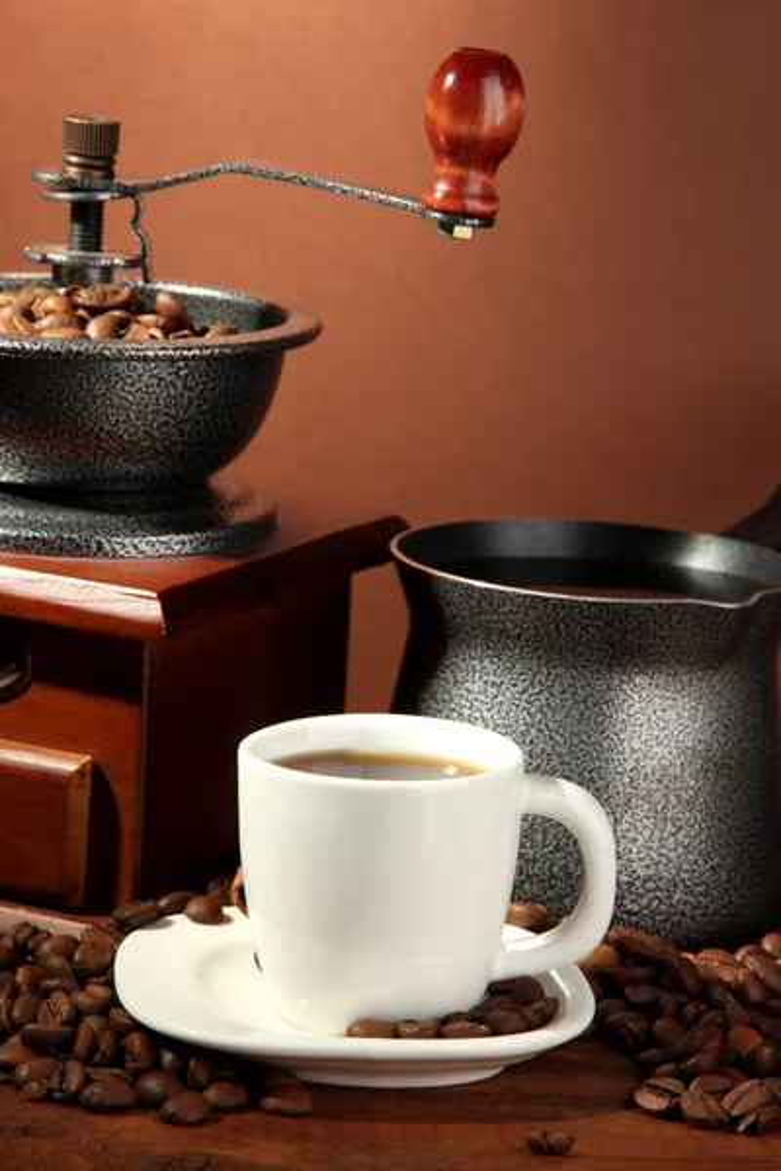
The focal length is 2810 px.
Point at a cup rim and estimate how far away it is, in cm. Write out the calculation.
Location: (387, 723)
Edges: (239, 750), (522, 754)
Size in pixels = √((522 - 239)² + (754 - 750)²) = 283 px
Real size ≈ 6.5 cm
Depth = focal length · real size / size in pixels = 2810 · 6.5 / 283 = 64.5 cm
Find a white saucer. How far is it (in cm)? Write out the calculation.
Location: (248, 1023)
Edges: (116, 980), (576, 1035)
Size in pixels = √((576 - 116)² + (1035 - 980)²) = 463 px
Real size ≈ 10.6 cm
Depth = focal length · real size / size in pixels = 2810 · 10.6 / 463 = 64.3 cm
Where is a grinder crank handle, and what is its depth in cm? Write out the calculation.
Location: (452, 135)
Edges: (26, 252), (522, 123)
Size in pixels = √((522 - 26)² + (252 - 123)²) = 513 px
Real size ≈ 12.9 cm
Depth = focal length · real size / size in pixels = 2810 · 12.9 / 513 = 70.7 cm
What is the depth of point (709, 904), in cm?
71.9
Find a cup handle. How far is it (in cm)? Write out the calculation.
Location: (590, 894)
Edges: (549, 970), (584, 789)
Size in pixels = √((584 - 549)² + (970 - 789)²) = 184 px
Real size ≈ 4.3 cm
Depth = focal length · real size / size in pixels = 2810 · 4.3 / 184 = 65.7 cm
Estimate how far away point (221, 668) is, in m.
0.745
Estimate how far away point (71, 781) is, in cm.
71.0
